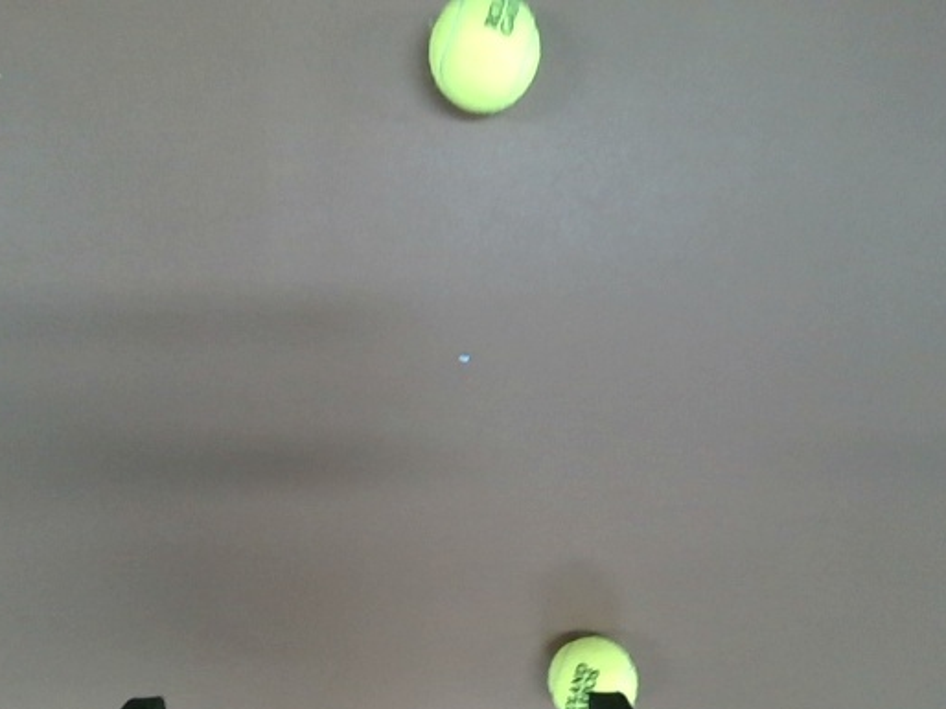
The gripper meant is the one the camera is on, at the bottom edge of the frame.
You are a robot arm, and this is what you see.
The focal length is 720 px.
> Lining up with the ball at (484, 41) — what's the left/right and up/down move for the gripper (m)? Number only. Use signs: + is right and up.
(0.048, 0.263)
